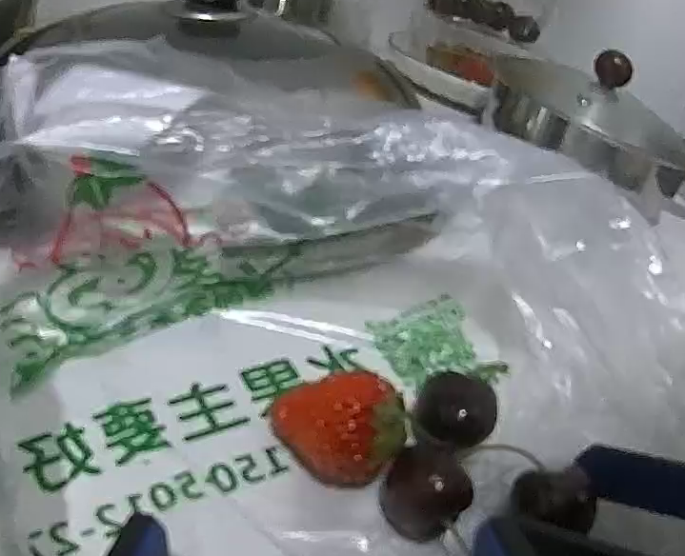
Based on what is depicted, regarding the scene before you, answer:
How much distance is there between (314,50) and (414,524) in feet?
0.852

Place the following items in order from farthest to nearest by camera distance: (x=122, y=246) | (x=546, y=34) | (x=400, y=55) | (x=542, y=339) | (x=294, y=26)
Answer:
(x=546, y=34), (x=400, y=55), (x=294, y=26), (x=542, y=339), (x=122, y=246)

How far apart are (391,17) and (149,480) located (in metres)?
0.559

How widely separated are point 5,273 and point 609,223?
213 millimetres

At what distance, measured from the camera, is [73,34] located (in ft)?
0.917

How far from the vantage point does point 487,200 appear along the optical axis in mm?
213

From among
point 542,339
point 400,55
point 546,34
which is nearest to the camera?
point 542,339

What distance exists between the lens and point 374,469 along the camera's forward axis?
0.518 ft

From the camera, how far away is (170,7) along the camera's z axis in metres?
0.301

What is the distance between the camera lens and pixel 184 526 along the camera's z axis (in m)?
0.146

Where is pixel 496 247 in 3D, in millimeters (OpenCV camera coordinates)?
(59, -13, 221)

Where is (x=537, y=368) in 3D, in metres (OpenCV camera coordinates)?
(0.077, 0.034, 0.220)

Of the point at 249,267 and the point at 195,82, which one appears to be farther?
the point at 249,267

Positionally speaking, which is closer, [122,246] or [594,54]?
[122,246]

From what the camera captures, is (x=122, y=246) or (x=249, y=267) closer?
(x=122, y=246)

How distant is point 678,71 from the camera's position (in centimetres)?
66.0

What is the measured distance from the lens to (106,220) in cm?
18.8

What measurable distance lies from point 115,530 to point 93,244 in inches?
3.90

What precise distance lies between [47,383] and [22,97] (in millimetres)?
96

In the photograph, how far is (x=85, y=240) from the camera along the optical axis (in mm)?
189

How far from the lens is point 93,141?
176mm

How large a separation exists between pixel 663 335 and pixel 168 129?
18.5cm

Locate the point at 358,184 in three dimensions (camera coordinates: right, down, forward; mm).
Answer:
(6, -32, 199)
